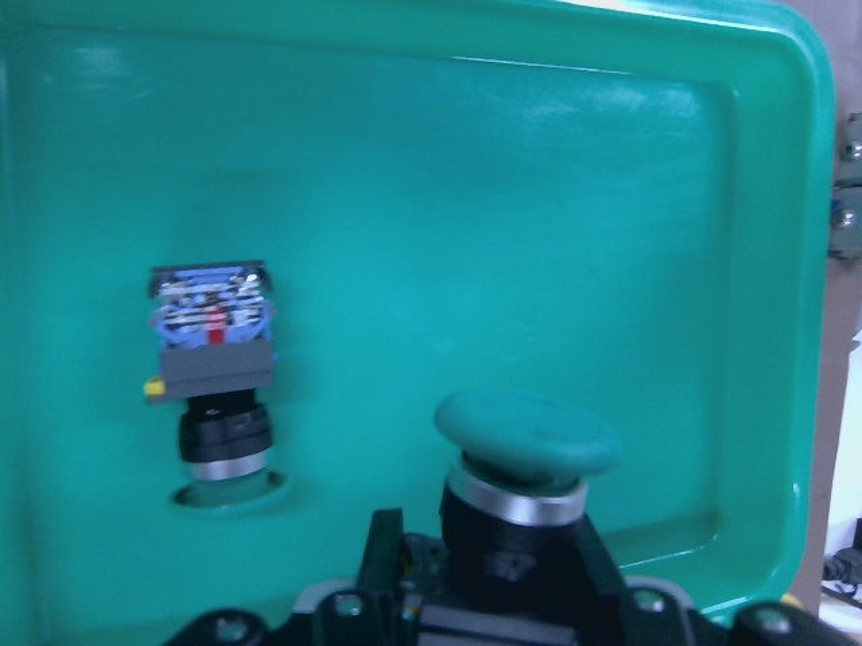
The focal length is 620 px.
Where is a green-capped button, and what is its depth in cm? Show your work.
Pixel: (540, 440)
Endpoints: (437, 412), (617, 464)
Apparent size = √((617 - 437)² + (464 - 412)²) = 187 px
Actual size ≈ 4.1 cm
Distance from the camera = focal length · actual size / apparent size = 620 · 4.1 / 187 = 13.6 cm
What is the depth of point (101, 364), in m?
0.208
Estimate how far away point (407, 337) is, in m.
0.241
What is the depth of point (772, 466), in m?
0.280
